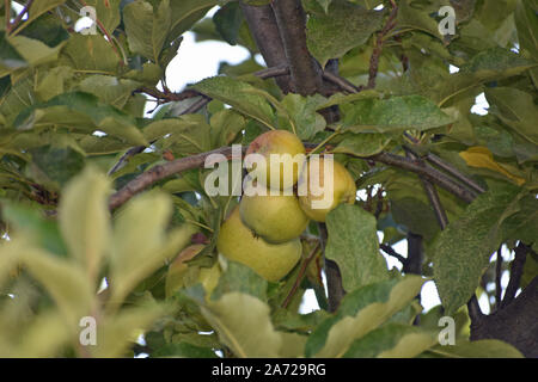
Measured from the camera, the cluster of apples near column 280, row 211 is 784 mm away.
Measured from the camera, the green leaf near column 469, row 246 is 811 mm away.
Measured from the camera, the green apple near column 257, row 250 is 834 mm away.
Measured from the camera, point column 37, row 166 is 689 mm away.
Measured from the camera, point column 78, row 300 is 478 mm away.
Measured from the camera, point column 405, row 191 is 1028 mm away.
